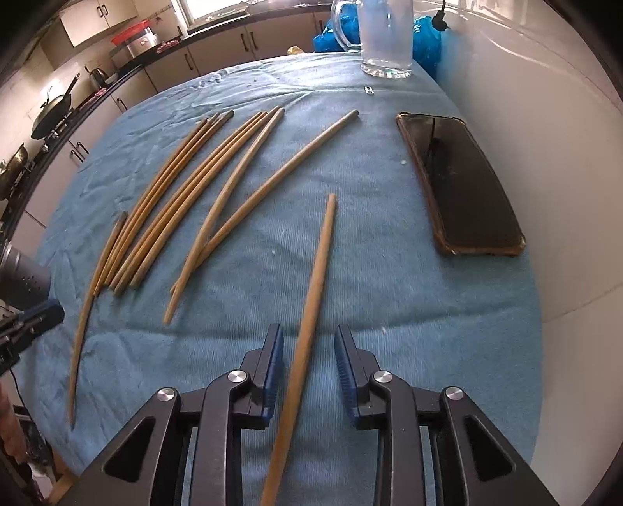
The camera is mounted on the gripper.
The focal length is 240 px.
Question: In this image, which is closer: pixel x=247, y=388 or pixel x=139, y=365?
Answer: pixel x=247, y=388

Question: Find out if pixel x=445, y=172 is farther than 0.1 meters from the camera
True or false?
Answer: true

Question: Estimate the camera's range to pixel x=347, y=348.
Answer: 0.100 meters

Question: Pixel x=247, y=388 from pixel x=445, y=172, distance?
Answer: 0.195 meters

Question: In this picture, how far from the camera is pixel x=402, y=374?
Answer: 0.115 meters

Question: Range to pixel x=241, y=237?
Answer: 0.165 meters

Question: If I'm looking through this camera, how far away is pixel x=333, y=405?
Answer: 0.113 meters

